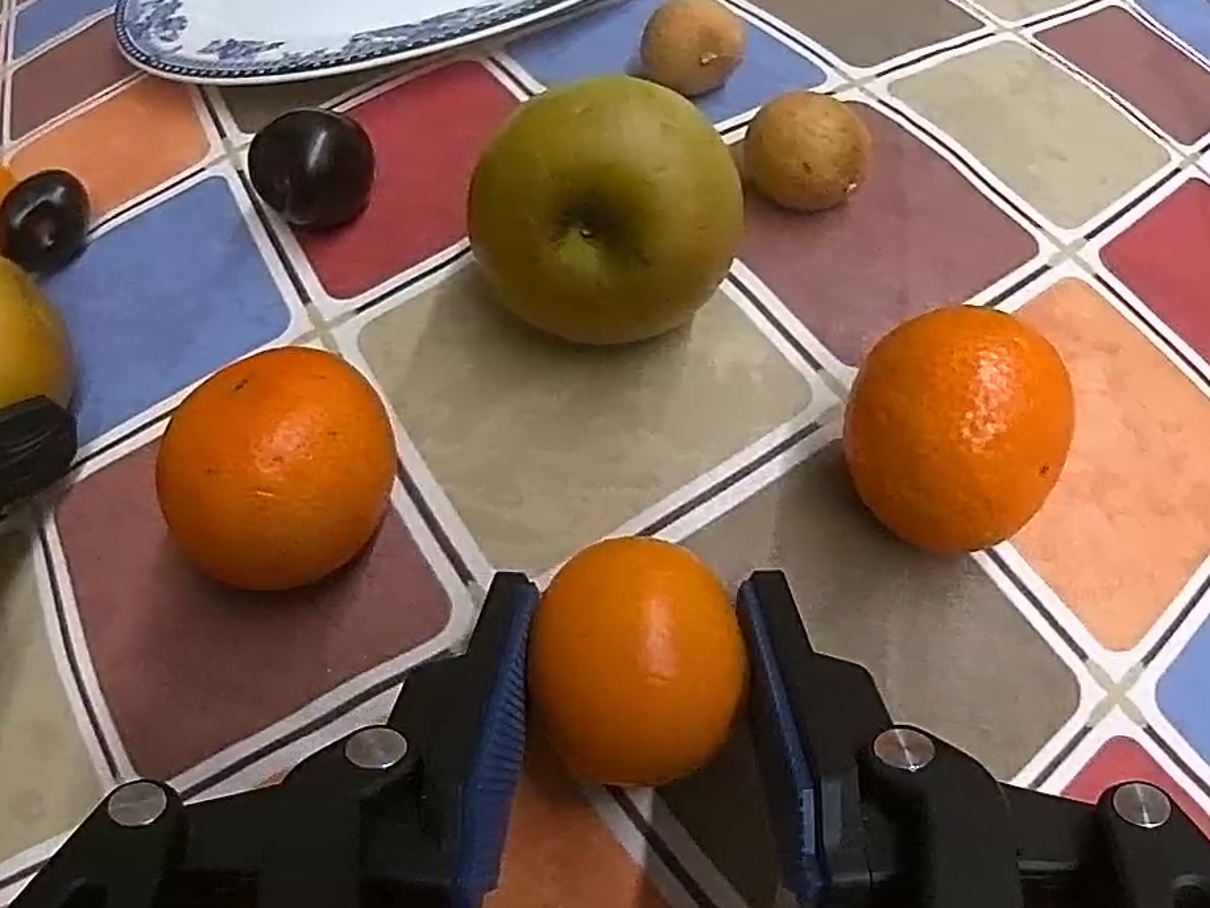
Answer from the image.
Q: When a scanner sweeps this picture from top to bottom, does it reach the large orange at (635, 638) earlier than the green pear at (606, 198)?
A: no
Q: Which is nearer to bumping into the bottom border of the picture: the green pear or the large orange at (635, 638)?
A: the large orange
